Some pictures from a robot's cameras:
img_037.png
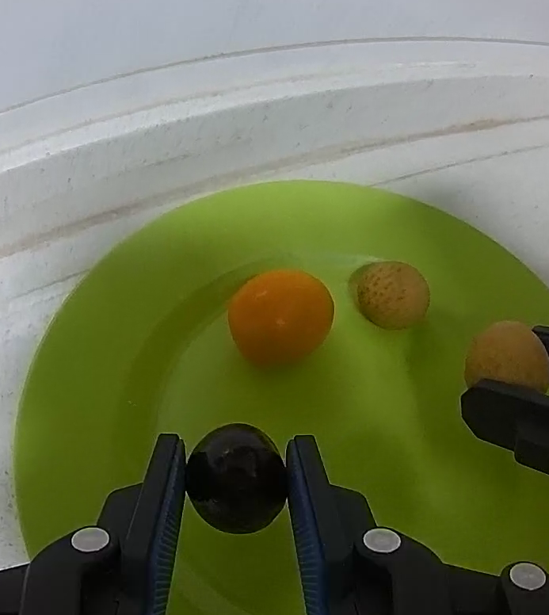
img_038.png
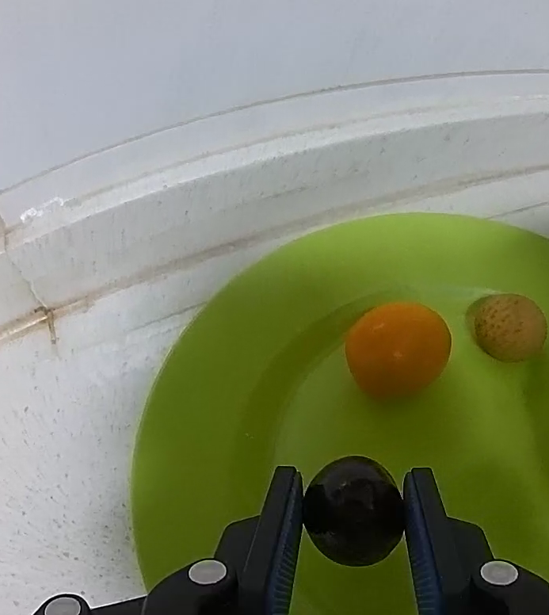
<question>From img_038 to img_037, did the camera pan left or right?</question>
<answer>right</answer>
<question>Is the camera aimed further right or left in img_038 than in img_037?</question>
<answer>left</answer>
